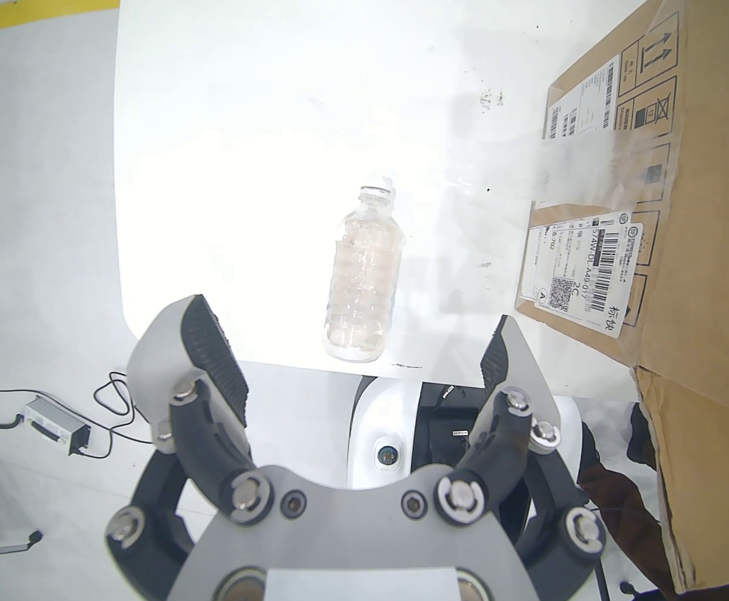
Can you measure point (x=287, y=276) to the box at (x=618, y=184) (centimetres)? Roughly is fine. -> about 30 centimetres
Can you measure point (x=314, y=433) to point (x=98, y=430) (centimetres)? Roughly is fine. -> about 92 centimetres
Can you measure point (x=192, y=292) to point (x=267, y=367) (centimetres)? Roughly is fine. -> about 75 centimetres
Can you measure point (x=605, y=305) to point (x=434, y=257) (centimetres)? Roughly is fine. -> about 16 centimetres
How far from the camera would you say point (x=98, y=430) is (centimetres)? Roughly is fine. -> about 108 centimetres
In this picture, how far from the camera is the box at (x=618, y=184) (centimetres)? Roughly is fine. -> about 18 centimetres
Is the gap between the camera and point (x=192, y=292) smaller than 10 centimetres? -> no
Point (x=434, y=257) is how far from the camera (centimetres)? Roughly is fine. -> about 32 centimetres
